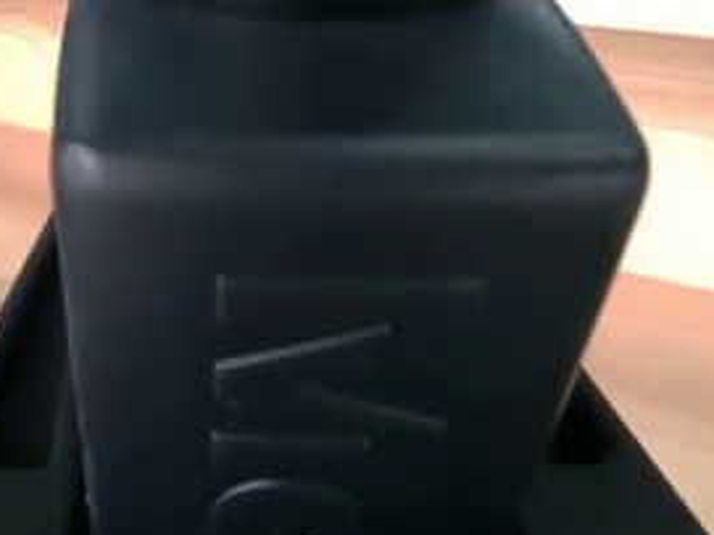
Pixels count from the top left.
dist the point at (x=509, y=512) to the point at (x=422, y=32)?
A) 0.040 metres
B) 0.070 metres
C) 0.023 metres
A
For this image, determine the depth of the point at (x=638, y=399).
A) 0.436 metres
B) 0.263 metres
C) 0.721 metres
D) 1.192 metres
A
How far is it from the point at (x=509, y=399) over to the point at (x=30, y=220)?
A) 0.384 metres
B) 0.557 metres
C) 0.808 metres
B
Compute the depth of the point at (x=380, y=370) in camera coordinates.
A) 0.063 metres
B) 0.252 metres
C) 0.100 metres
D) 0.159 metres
A
